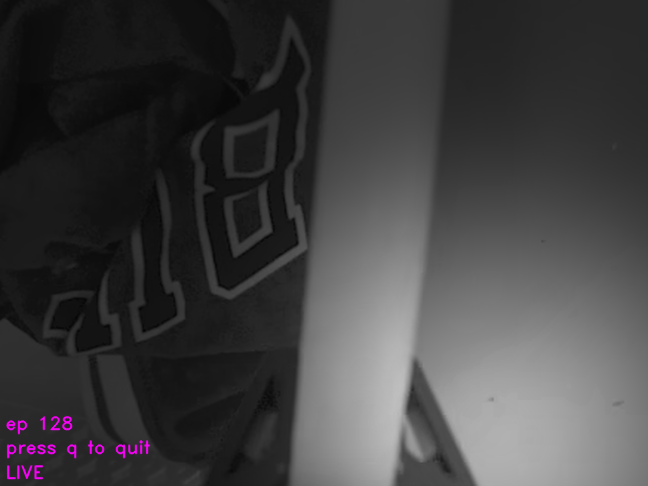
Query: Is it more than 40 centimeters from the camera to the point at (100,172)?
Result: No
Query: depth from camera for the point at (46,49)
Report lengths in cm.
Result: Approximately 17.8 centimeters.
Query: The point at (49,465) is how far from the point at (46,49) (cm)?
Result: Roughly 14.6 centimeters in a straight line.
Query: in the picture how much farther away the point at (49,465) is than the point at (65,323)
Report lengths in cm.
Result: Around 4.2 centimeters deeper.
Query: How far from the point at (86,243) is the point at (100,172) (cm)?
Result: Close to 1.9 centimeters.
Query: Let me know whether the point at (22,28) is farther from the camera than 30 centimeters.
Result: No
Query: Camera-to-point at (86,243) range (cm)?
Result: 19.2 centimeters.
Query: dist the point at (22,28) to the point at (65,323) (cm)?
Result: roughly 7.9 centimeters
